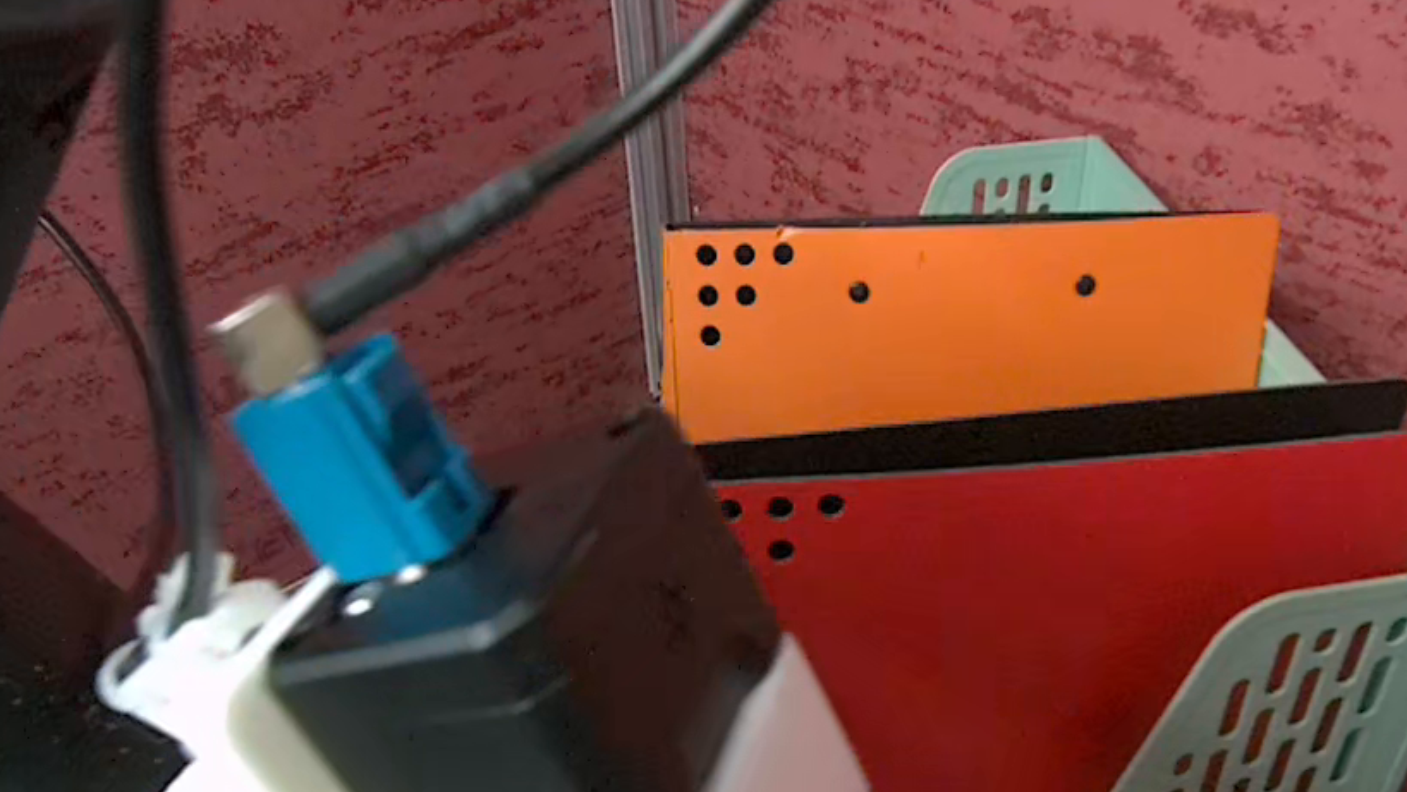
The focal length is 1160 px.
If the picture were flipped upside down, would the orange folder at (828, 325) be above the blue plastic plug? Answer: no
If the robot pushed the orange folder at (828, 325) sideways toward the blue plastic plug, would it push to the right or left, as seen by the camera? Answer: left
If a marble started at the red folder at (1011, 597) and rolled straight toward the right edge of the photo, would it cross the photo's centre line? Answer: no
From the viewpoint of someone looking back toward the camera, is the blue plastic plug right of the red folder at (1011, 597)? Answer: yes
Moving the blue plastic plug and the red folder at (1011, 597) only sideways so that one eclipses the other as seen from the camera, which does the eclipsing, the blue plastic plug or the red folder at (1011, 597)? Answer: the blue plastic plug
